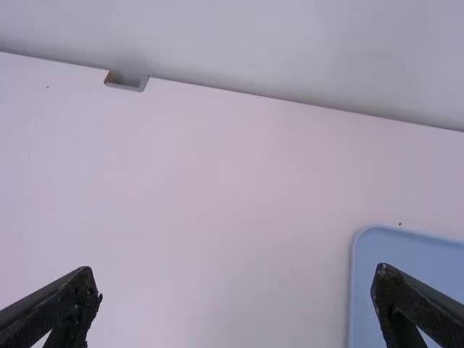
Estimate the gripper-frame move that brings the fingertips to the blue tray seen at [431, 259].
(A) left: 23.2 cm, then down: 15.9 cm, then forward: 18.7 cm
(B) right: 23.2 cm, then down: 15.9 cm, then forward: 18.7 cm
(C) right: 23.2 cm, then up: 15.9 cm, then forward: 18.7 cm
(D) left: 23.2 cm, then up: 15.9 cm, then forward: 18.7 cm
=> (B)
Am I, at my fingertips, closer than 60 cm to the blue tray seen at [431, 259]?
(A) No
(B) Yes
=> (B)
